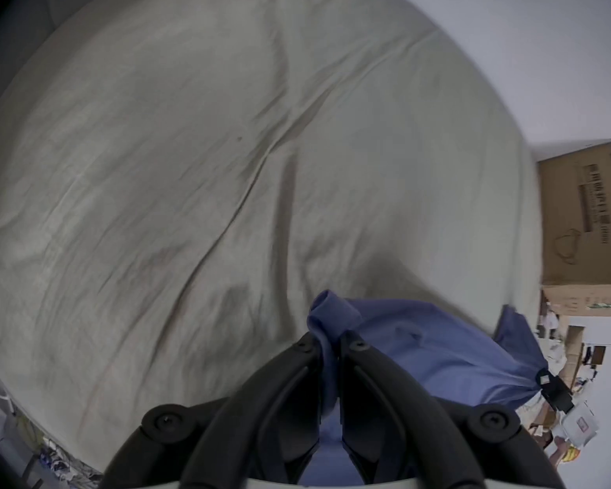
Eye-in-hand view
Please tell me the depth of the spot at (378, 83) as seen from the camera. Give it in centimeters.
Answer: 25.9
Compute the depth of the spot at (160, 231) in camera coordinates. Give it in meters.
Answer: 0.157
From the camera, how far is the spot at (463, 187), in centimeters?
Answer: 31.6
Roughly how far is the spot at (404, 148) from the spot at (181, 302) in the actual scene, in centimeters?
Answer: 30.9
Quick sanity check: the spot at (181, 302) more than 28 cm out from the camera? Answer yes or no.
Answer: No
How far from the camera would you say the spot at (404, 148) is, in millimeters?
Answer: 263
